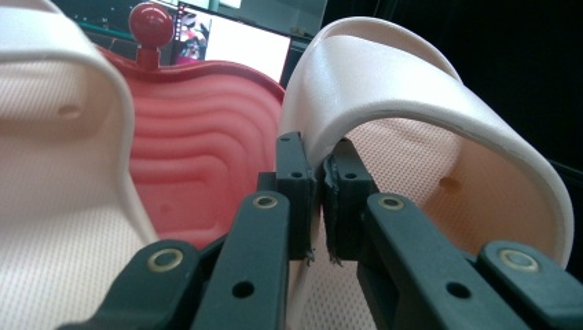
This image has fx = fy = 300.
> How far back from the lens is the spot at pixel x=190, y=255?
6.0 centimetres
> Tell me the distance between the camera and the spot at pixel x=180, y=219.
19.1 centimetres
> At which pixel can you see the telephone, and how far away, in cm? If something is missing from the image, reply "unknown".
unknown
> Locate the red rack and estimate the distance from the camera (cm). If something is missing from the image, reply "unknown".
x=200, y=145, 23.0 centimetres
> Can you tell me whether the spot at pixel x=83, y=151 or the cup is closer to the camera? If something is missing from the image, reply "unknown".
unknown
